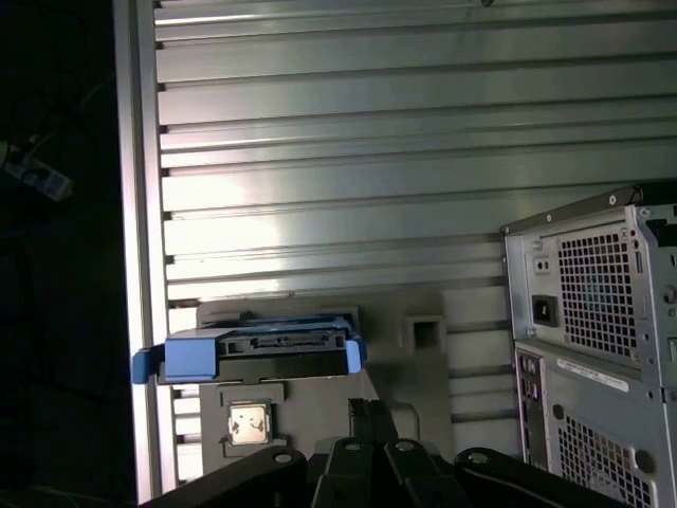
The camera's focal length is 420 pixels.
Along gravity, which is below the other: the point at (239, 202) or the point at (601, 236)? It's the point at (239, 202).
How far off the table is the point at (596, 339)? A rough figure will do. It's 103 mm up.
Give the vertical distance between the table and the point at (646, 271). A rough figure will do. Its height is 172 mm.
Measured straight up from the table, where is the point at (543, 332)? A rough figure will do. It's 34 mm up.
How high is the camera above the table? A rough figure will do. The camera is at 376 mm.
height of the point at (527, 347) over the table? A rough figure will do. Its height is 33 mm.
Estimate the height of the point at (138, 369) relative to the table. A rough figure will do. Its height is 166 mm.
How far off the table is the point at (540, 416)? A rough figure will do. It's 48 mm up.
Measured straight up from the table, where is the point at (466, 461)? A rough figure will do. Its height is 267 mm.
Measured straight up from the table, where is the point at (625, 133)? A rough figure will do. It's 0 mm up.
